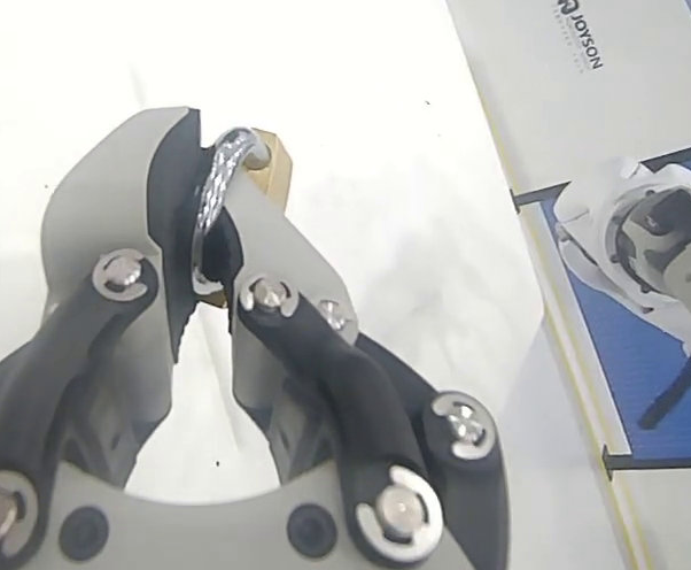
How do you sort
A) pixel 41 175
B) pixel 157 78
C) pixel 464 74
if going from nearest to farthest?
pixel 41 175, pixel 157 78, pixel 464 74

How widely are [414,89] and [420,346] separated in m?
0.278

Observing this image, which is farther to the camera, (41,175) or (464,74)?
(464,74)

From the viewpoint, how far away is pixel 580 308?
134.50 inches

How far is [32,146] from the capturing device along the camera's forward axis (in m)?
0.193

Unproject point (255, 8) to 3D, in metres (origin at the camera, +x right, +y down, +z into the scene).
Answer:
(-0.057, -0.187, 0.348)

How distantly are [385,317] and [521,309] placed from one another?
0.385 meters

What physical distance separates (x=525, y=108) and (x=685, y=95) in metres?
0.717

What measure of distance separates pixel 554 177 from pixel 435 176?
2889 millimetres

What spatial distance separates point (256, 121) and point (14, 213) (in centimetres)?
17.6

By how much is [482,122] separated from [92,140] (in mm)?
671

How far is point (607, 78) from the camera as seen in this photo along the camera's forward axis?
2.944m

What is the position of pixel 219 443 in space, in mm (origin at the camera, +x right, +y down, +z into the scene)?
(-58, 72, 266)

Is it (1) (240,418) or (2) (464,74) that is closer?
(1) (240,418)

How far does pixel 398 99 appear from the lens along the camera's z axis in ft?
1.767

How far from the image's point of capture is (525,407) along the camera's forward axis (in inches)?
109.99

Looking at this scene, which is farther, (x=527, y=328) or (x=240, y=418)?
(x=527, y=328)

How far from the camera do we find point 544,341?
10.882 feet

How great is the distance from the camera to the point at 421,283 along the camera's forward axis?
0.493 meters

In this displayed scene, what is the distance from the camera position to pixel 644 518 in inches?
142.85

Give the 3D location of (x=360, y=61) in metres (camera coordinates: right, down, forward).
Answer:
(0.018, -0.198, 0.482)

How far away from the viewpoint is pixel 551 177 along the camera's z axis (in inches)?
127.70

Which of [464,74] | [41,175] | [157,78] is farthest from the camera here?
[464,74]
